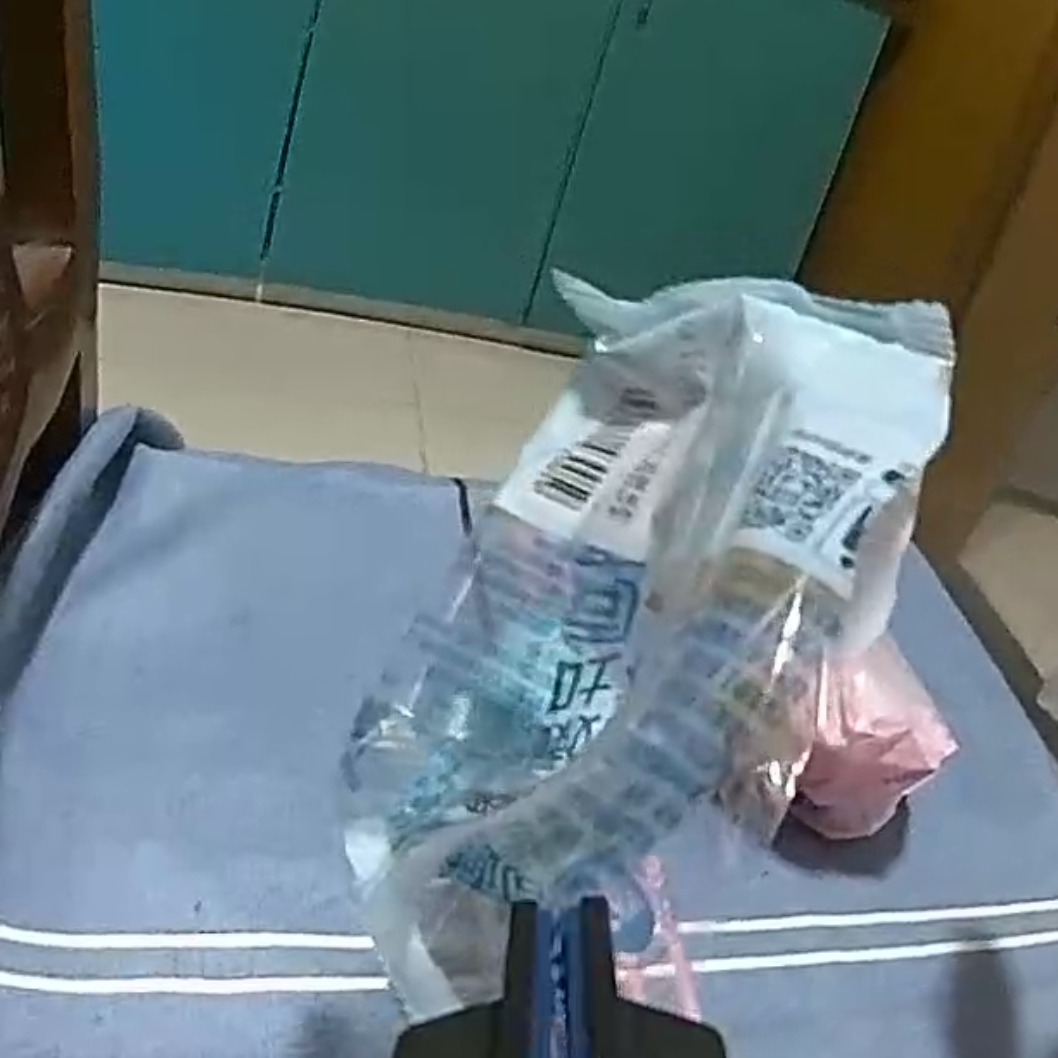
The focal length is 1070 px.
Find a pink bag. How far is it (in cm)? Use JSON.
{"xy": [884, 737], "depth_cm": 29.5}
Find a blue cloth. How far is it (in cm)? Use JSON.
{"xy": [57, 1019], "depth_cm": 22.0}
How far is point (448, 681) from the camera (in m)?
0.146
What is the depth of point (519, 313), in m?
1.643
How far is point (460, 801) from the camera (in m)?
0.142
